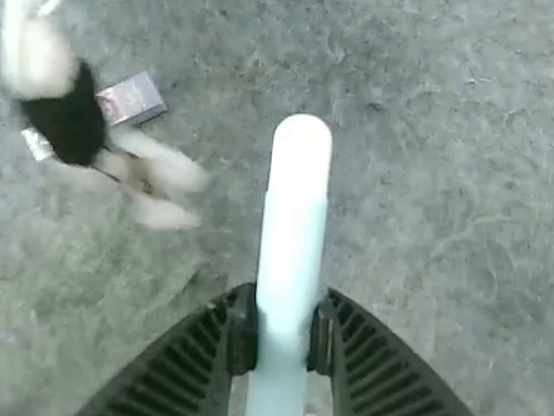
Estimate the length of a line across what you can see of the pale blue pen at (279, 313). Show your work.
Real size ≈ 1.2 cm
Edge pixels: (258, 312), (312, 317)
Size in pixels = √((312 − 258)² + (317 − 312)²) = 54 px
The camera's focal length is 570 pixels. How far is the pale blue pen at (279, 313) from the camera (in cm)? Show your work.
Depth = focal length × real size / size in pixels = 570 × 1.2 / 54 = 12.7 cm
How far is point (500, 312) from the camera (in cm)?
28.1
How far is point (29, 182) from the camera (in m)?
0.267
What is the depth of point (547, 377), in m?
0.279
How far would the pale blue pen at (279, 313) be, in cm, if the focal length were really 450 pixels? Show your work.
Depth = focal length × real size / size in pixels = 450 × 1.2 / 54 = 10.0 cm
